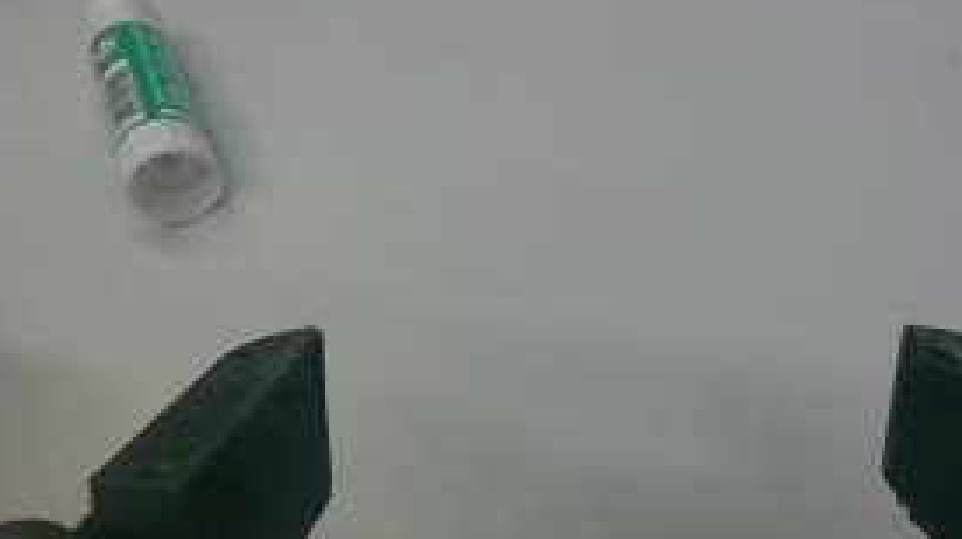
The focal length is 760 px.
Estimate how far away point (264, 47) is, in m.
0.263
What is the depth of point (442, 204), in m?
0.205
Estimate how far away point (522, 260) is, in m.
0.190
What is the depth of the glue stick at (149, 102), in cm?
20.9
